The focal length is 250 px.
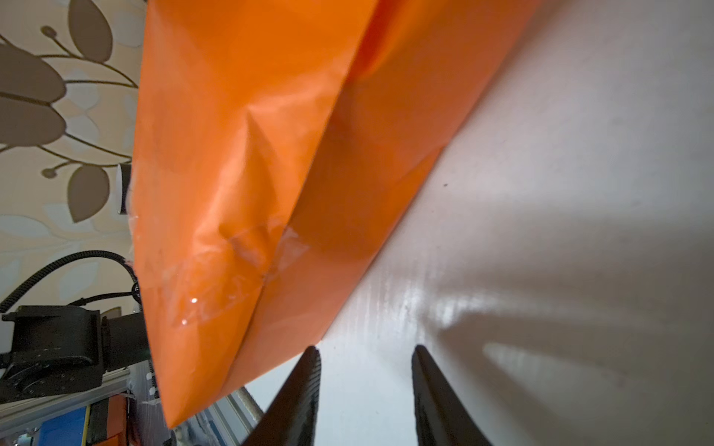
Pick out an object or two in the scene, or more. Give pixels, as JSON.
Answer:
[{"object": "clear tape", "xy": [231, 278]}]

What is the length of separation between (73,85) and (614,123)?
78.3 centimetres

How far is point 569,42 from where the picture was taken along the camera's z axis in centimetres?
7.6

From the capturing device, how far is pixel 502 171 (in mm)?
89

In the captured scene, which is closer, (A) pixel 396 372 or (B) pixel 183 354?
(B) pixel 183 354

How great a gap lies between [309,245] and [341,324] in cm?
7.6

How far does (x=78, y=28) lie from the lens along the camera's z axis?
18.75 inches

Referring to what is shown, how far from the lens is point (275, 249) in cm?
7.5

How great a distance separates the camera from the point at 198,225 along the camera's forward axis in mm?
74

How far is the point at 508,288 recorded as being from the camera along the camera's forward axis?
0.09 m

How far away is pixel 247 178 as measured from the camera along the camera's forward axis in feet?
0.21

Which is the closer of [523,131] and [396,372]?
[523,131]

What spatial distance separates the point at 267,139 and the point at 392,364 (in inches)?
4.37

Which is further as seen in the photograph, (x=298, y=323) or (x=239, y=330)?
(x=298, y=323)

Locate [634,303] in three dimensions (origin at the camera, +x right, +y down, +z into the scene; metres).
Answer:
(0.077, 0.022, 0.070)

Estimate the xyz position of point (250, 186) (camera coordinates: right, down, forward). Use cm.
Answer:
(-3.0, -0.8, 6.6)

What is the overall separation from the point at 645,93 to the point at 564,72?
0.02m

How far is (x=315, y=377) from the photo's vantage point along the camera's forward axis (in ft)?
0.29
